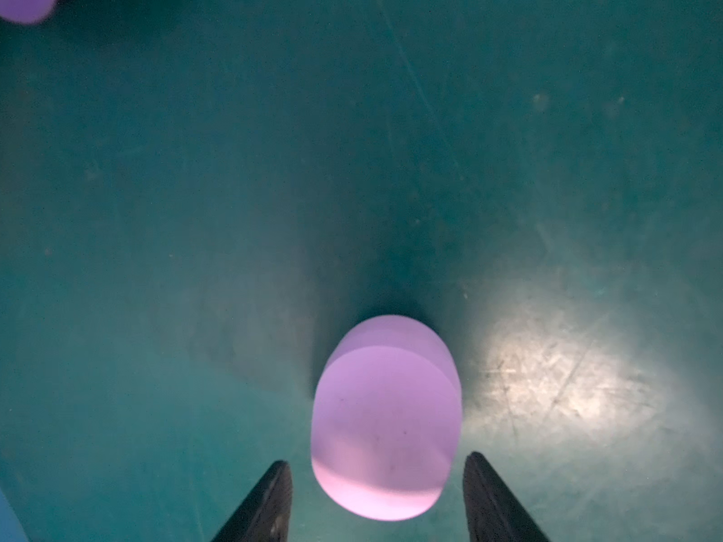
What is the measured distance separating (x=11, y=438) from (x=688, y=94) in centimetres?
30.1

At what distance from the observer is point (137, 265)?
0.367 feet

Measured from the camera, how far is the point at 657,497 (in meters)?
0.10

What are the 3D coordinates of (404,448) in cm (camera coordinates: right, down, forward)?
(1.2, 4.6, 8.0)

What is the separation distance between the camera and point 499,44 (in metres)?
0.07

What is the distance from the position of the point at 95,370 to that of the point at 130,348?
0.084 feet

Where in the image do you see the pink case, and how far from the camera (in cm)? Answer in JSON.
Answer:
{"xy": [384, 412], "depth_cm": 8.0}

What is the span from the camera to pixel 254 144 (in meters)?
0.09

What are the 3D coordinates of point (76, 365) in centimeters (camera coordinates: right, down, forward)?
(-12.5, 3.9, 13.3)

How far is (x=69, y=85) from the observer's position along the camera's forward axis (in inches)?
3.83

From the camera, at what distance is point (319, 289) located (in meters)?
0.10

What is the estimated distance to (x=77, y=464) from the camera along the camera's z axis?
0.16m

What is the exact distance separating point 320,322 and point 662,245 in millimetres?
99

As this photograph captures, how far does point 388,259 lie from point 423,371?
0.03 meters

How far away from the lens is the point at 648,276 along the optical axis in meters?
0.08

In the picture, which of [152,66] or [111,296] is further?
[111,296]

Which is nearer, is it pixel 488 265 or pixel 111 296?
pixel 488 265
